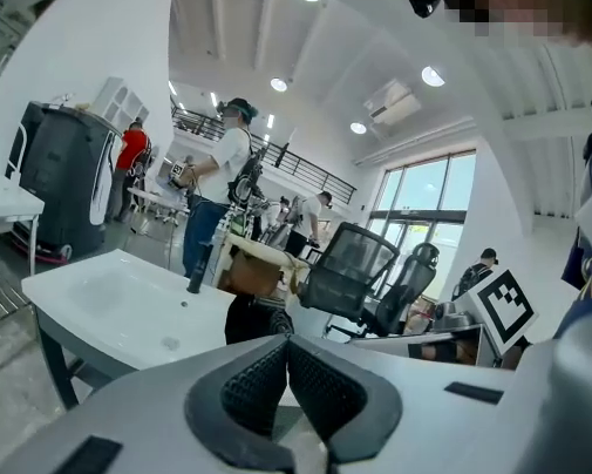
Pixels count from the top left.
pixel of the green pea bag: no green pea bag in view
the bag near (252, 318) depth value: 0.51 metres
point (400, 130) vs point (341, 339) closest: point (341, 339)
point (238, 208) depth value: 1.21 metres
